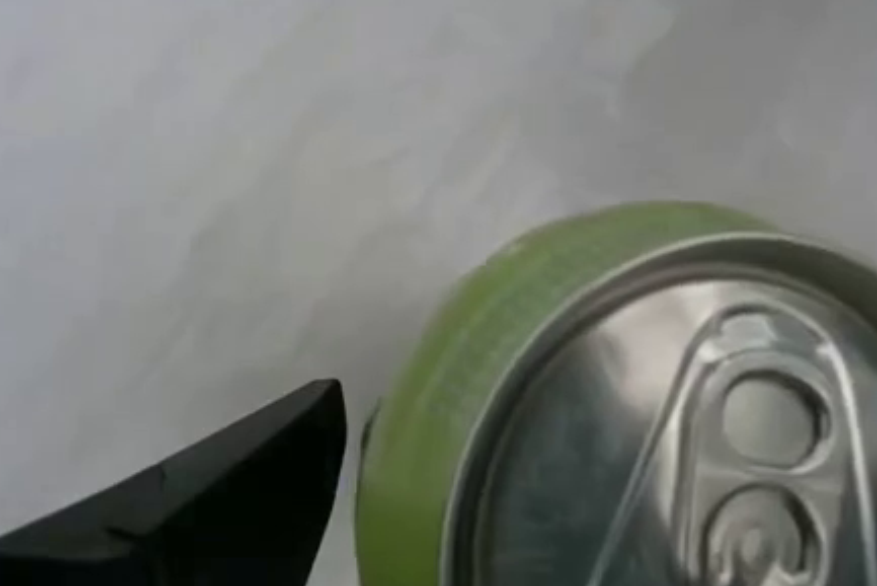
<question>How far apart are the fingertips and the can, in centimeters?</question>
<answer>4.4</answer>
